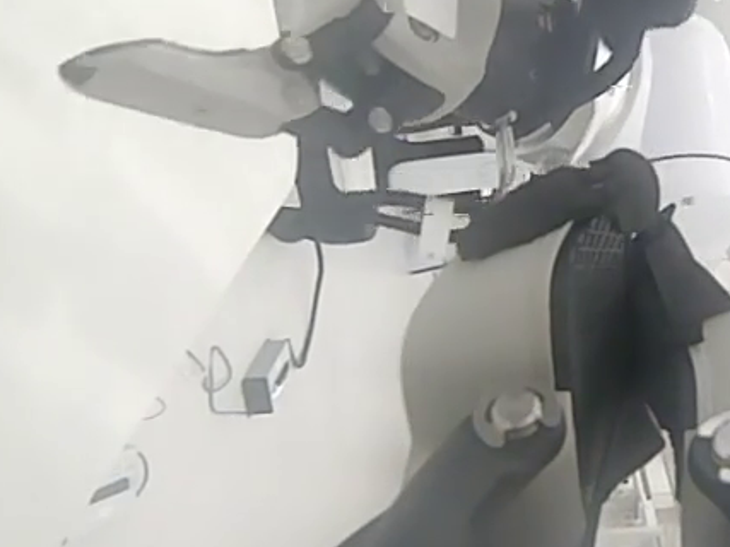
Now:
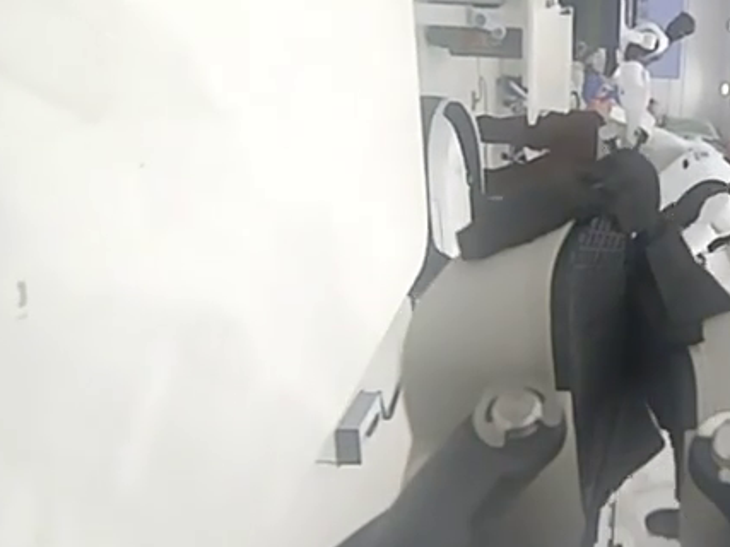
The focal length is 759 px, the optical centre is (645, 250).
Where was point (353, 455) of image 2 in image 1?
[263, 405]
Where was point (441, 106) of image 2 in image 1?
hidden
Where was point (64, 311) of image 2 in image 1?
out of view
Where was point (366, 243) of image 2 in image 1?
[217, 154]
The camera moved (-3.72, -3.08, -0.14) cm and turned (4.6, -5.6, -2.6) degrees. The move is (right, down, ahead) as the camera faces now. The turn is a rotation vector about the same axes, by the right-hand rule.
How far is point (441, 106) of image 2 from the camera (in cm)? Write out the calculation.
Same point in image 1: hidden, so can't triangulate
Estimated depth ≈ 250.6 cm
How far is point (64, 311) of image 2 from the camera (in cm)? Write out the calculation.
Same point in image 1: out of view, so can't triangulate
Estimated depth ≈ 25.7 cm
